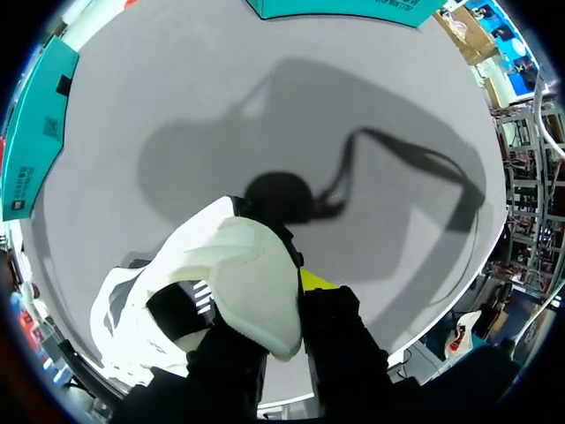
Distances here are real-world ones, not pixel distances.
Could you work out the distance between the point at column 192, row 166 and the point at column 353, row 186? 17.2 centimetres
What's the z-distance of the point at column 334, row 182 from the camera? 19.1 centimetres
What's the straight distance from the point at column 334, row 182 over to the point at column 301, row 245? 7.4 centimetres
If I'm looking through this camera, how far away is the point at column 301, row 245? 19.1 centimetres
